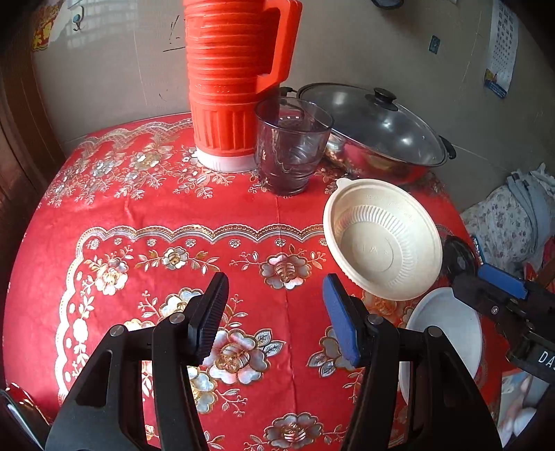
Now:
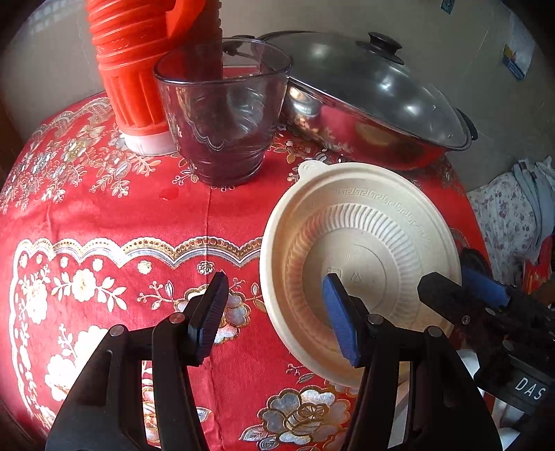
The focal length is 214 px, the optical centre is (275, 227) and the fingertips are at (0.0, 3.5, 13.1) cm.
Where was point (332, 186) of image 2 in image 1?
[356, 192]
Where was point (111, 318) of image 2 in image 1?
[203, 281]
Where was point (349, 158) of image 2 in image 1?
[363, 179]
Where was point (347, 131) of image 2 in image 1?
[361, 160]
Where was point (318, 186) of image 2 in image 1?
[348, 192]
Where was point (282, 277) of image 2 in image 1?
[329, 248]
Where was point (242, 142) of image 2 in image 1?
[301, 167]
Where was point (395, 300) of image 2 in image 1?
[399, 268]
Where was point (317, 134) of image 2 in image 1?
[342, 163]
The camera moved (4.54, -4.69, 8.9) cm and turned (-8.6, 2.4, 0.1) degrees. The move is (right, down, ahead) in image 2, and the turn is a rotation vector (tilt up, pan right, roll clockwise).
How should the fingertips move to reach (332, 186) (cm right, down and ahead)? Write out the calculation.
Match in image 1: (356, 192)
Lens distortion: small
With the camera's turn undone = (356, 192) rotated by (8.6, -2.4, -0.1) degrees = (349, 159)
Parallax in y = 159 - 186 = -27 px
Pixels from centre = 159 - 227 = -68 px
Depth = (focal length * move down - pixels from centre * move ahead) / parallax = (214 * (-4.69) - (-68) * 8.9) / (-27) = (-1003.66 - (-605.2)) / (-27) = -398.46 / (-27) = 14.8 cm
Right of the camera ≈ 4.2 cm
Down from the camera ≈ -2.9 cm
From the fingertips = (right, down, depth) - fingertips = (4.2, -2.9, 14.8) - (0.0, 3.5, 13.1) = (4.2, -6.4, 1.7) cm
Between the fingers? no
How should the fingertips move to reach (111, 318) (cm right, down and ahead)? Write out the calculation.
Match in image 1: (203, 281)
Lens distortion: too large to triangulate
Depth ≈ 11.5 cm
Right of the camera ≈ -12.4 cm
Down from the camera ≈ 7.0 cm
From the fingertips = (right, down, depth) - fingertips = (-12.4, 7.0, 11.5) - (0.0, 3.5, 13.1) = (-12.4, 3.5, -1.6) cm
Between the fingers? no
